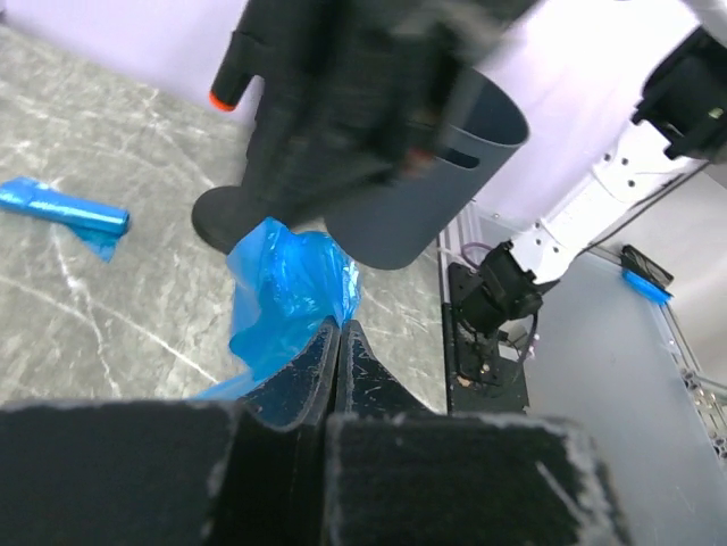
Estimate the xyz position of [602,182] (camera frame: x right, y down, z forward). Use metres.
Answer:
(0.242, -0.094, 0.445)

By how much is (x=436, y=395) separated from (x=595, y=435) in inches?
10.20

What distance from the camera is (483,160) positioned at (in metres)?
0.48

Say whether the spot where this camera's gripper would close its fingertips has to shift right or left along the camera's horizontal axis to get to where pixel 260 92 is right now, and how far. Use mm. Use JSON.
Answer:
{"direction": "left", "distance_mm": 32}

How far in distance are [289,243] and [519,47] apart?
639 millimetres

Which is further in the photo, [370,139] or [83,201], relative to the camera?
[83,201]

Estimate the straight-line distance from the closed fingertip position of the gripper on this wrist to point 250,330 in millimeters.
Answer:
42

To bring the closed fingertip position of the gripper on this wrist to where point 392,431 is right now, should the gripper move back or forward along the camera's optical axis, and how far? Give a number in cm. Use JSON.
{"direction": "back", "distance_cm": 11.6}

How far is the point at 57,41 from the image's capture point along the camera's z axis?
66.8cm

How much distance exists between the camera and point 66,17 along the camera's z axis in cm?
64.4

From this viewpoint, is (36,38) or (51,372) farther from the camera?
(36,38)

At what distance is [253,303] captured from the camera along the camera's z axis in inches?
6.59

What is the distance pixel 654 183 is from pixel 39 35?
0.85 meters

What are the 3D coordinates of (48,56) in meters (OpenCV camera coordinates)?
(-0.442, -0.309, 0.619)

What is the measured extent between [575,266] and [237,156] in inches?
26.02

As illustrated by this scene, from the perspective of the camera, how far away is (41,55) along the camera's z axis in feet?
2.02

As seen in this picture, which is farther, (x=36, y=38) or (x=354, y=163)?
(x=36, y=38)

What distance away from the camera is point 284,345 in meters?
0.16

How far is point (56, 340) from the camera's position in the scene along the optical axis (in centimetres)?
40.5

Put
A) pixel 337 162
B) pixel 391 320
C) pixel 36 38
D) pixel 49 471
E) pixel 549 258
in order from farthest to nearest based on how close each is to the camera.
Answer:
pixel 36 38 > pixel 391 320 > pixel 549 258 > pixel 337 162 > pixel 49 471

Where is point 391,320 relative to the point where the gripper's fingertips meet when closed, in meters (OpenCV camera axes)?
(0.045, 0.041, 0.442)

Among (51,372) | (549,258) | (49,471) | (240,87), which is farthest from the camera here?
(549,258)

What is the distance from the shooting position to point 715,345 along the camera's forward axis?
1.23m

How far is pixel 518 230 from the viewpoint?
2.825ft

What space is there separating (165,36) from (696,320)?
4.429 ft

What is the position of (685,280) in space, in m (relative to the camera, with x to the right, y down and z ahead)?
(0.765, 0.011, 1.040)

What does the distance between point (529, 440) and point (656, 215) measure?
1.07 metres
